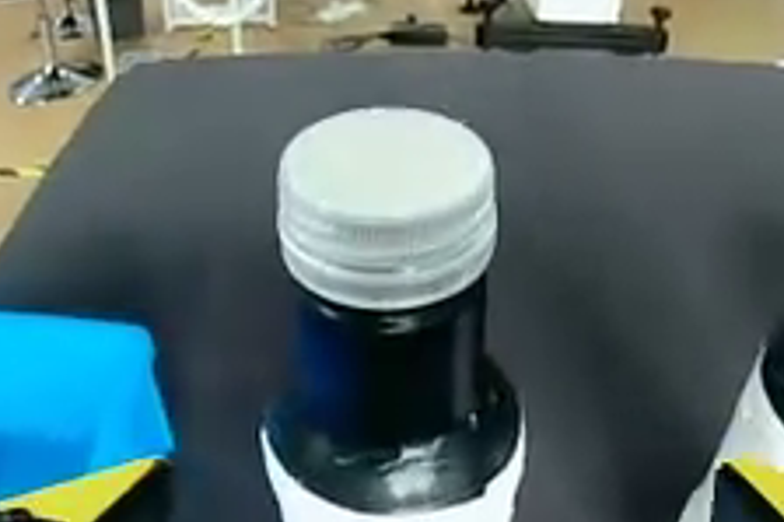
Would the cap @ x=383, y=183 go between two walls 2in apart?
yes
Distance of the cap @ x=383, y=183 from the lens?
0.123m
